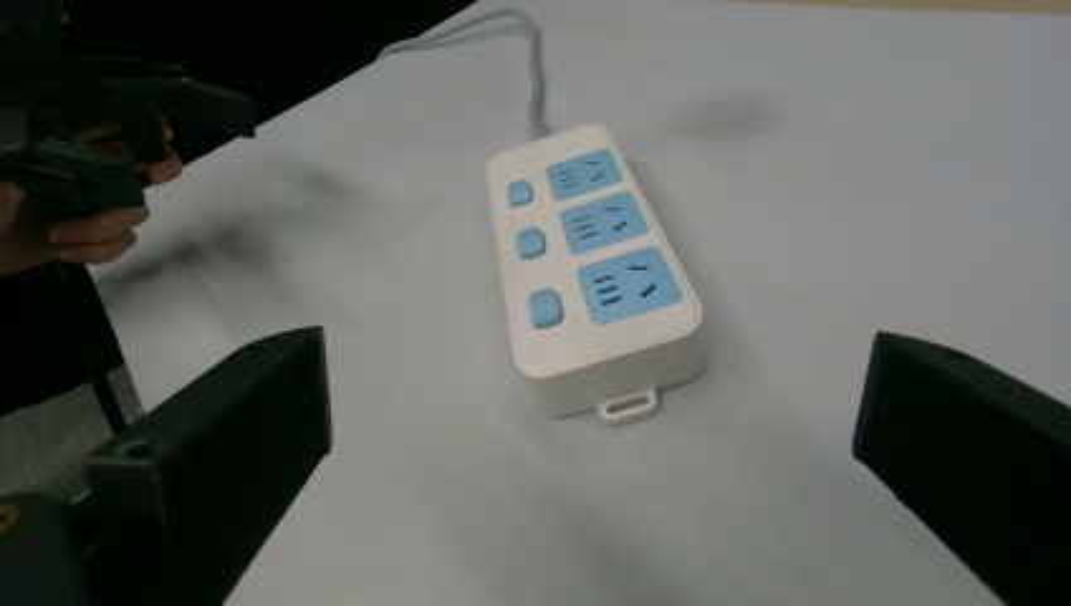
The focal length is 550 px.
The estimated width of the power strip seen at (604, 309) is seventy millimetres.
